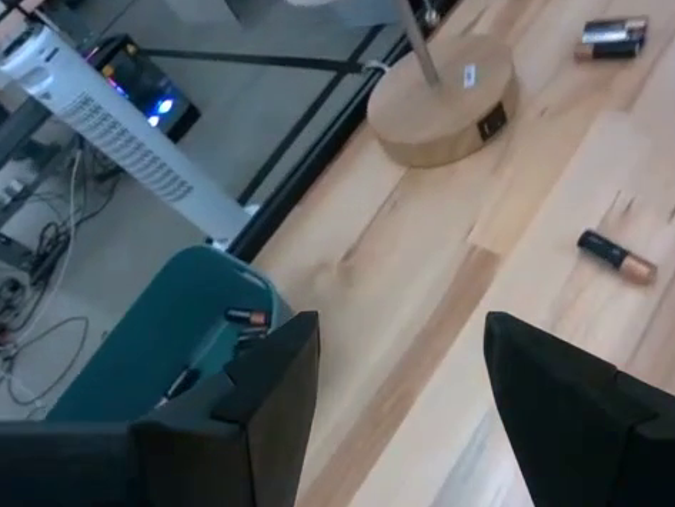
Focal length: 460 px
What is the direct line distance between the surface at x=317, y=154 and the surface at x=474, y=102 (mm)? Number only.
167

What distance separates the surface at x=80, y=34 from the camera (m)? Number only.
2.546

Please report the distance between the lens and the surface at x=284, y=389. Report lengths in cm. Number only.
7.7

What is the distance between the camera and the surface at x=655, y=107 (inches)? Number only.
13.2

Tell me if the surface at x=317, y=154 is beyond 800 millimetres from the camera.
no

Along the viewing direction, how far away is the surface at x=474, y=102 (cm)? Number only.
38.5

